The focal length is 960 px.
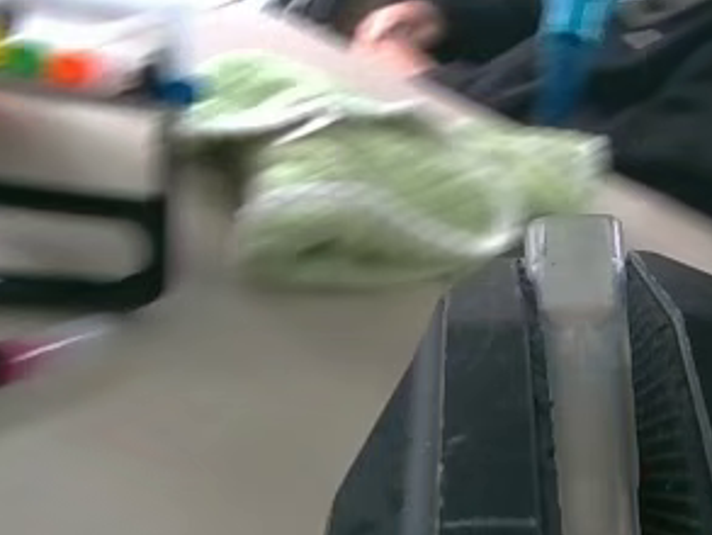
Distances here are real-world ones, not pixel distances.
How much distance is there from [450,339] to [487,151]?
39.3 centimetres

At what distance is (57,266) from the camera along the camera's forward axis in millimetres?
328

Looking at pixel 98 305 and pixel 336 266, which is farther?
pixel 336 266

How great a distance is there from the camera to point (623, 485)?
0.247ft

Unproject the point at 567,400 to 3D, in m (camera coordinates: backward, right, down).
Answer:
(-0.079, 0.018, 0.011)

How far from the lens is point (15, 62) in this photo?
0.289 m

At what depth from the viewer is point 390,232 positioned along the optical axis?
379 millimetres

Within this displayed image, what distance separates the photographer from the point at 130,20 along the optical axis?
34.1cm

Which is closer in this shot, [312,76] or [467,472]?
[467,472]

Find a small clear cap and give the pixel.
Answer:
(581, 392)

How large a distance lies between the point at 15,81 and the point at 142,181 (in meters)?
0.110

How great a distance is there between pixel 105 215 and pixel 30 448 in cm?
9.1

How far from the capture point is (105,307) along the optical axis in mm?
322

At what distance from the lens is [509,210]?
1.415 feet

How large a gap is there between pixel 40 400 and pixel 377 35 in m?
0.778

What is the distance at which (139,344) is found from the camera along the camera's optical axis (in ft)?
1.033

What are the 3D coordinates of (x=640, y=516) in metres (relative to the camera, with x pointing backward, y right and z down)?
(-0.074, 0.022, 0.020)
